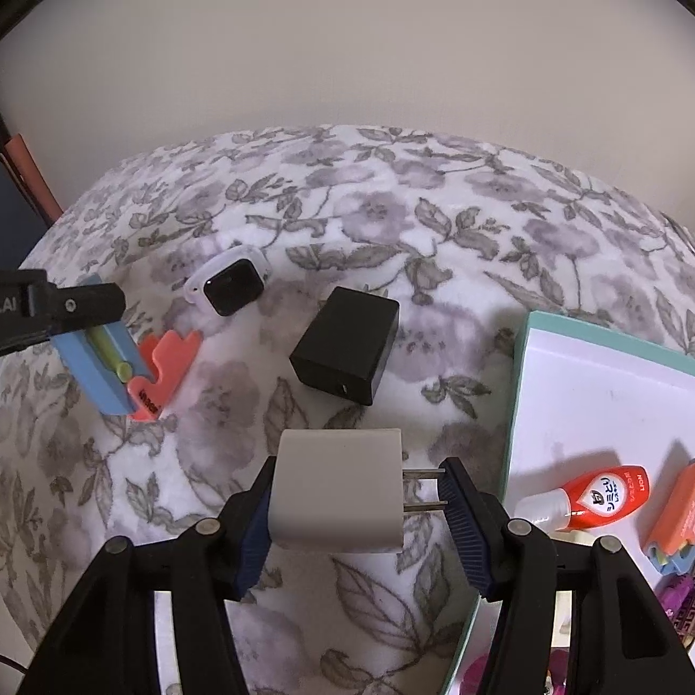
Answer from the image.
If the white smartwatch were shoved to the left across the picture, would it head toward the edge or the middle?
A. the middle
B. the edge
B. the edge
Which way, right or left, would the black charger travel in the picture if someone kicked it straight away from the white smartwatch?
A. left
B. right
B. right
